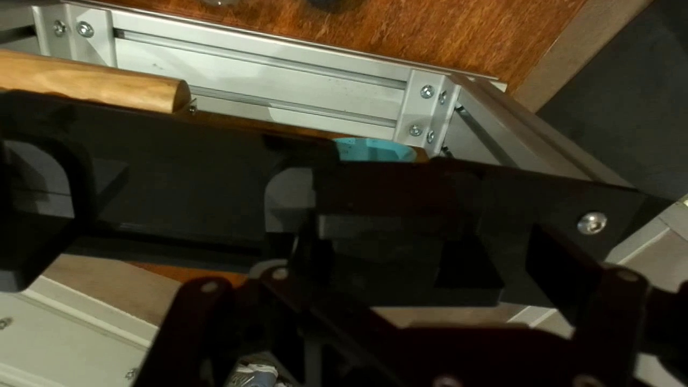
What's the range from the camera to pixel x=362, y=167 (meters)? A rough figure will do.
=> Approximately 0.17 meters.
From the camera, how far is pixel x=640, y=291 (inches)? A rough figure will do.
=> Approximately 4 inches.
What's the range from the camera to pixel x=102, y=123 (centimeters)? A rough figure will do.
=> Approximately 16 centimeters.
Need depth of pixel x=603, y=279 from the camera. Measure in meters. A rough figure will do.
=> Approximately 0.11 meters.
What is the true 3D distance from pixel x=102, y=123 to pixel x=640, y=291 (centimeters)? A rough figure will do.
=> Approximately 20 centimeters.
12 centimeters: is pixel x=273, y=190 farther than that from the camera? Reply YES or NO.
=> YES.
